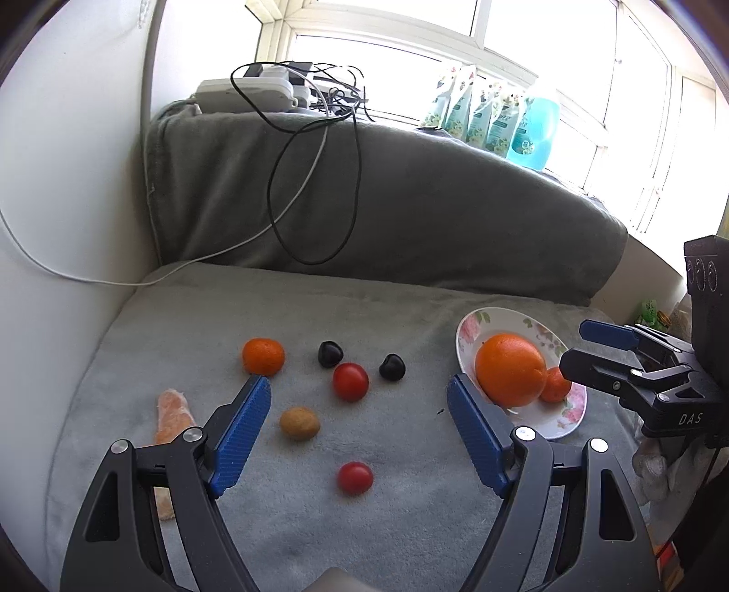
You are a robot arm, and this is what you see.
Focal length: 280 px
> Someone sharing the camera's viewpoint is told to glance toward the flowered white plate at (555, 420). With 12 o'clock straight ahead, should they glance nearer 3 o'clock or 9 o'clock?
3 o'clock
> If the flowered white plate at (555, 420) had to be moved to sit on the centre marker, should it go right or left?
left
